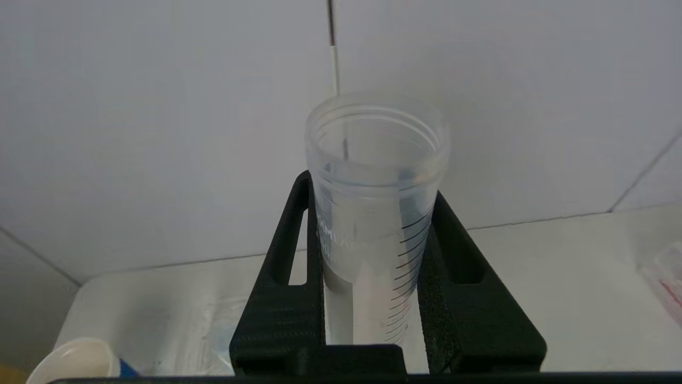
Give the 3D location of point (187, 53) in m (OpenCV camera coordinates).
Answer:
(-0.125, -0.113, 0.284)

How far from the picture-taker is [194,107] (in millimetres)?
323

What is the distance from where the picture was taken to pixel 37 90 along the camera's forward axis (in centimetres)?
29.8

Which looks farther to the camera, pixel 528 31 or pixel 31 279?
pixel 31 279

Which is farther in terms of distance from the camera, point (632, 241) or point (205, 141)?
point (632, 241)

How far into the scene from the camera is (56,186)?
15.24 inches

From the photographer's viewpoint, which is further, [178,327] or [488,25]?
[178,327]

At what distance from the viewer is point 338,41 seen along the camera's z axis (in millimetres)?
293

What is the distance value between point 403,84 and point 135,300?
18.85 inches

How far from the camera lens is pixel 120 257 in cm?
50.7

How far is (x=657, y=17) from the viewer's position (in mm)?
303

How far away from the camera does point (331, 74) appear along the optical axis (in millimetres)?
313

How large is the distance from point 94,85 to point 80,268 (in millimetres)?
362

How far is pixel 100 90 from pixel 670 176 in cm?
69.1

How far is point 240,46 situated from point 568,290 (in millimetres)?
506

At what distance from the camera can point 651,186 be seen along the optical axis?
484 mm

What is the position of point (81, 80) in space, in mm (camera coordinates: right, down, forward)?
(-222, -94, 294)

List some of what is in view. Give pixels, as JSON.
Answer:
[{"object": "empty clear test tube", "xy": [375, 213]}]
